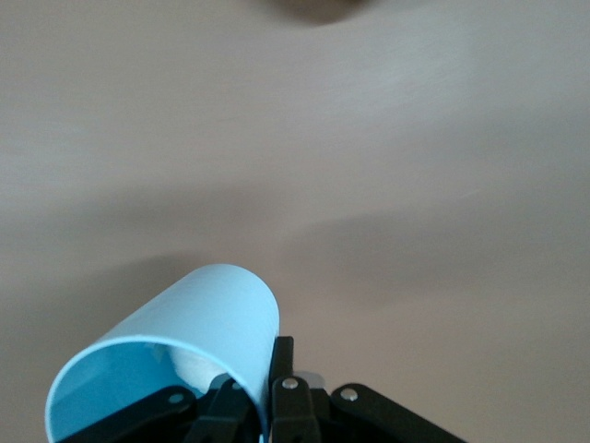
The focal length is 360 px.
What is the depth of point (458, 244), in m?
0.307
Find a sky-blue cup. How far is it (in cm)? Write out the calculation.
Position in the image: (212, 325)
Opposite edges: (73, 356), (272, 347)
Apparent size = sqrt((272 - 73)^2 + (356 - 347)^2) = 199 px
Physical size ≈ 7.1 cm
Depth = focal length * physical size / apparent size = 360 * 7.1 / 199 = 12.8 cm
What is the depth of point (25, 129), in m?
0.257
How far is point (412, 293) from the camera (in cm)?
31.4
